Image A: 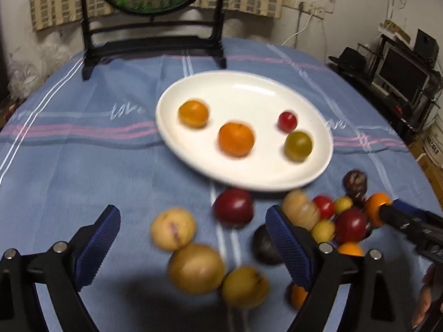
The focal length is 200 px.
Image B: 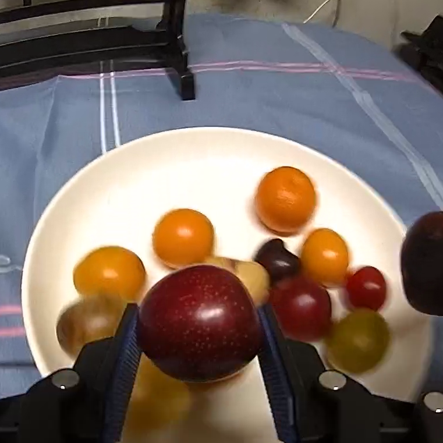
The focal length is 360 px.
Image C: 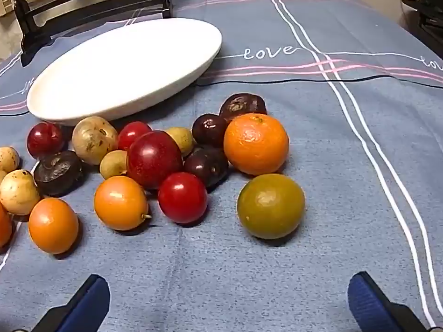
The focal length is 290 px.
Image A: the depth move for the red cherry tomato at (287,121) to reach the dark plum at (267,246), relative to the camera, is closer
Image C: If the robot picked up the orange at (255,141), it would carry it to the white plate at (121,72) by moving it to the left in the frame.
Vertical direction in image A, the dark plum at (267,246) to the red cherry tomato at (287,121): up.
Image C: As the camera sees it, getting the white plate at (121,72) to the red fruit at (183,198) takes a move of 114 mm right, 162 mm down and 162 mm back.
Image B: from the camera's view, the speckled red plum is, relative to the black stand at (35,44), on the right.
